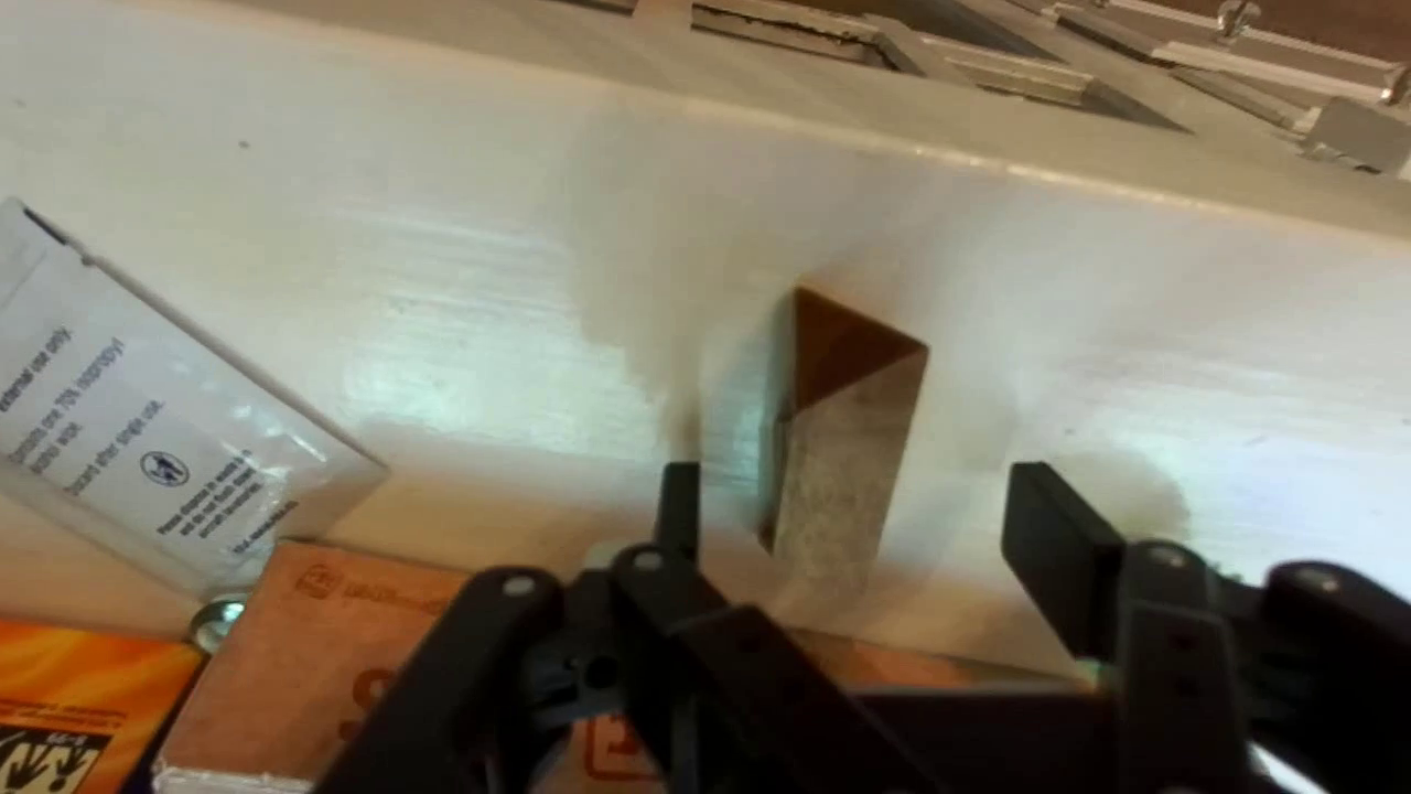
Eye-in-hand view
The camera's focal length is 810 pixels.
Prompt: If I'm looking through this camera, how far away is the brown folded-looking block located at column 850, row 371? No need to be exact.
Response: around 138 mm

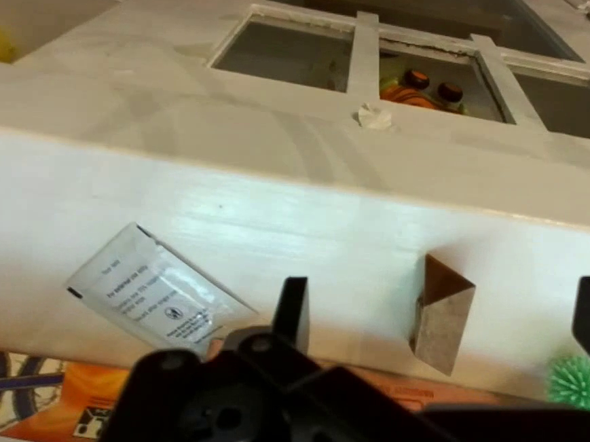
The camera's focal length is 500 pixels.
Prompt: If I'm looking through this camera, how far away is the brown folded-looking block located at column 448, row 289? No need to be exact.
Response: around 221 mm

